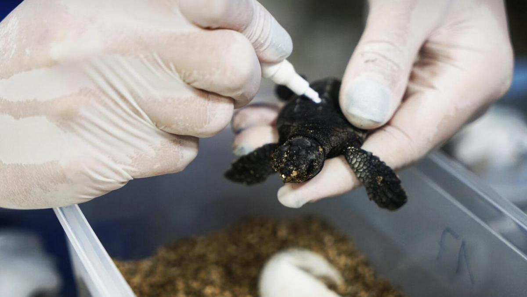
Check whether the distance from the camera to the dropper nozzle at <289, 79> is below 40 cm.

Yep.

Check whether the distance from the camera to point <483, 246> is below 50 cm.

Yep.

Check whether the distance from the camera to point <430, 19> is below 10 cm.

Nope.

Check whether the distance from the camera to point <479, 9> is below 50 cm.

Yep.

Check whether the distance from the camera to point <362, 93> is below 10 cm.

Nope.

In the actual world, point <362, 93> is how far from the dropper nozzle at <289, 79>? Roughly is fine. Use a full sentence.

Going straight from point <362, 93> to the dropper nozzle at <289, 79> covers 0.03 m.

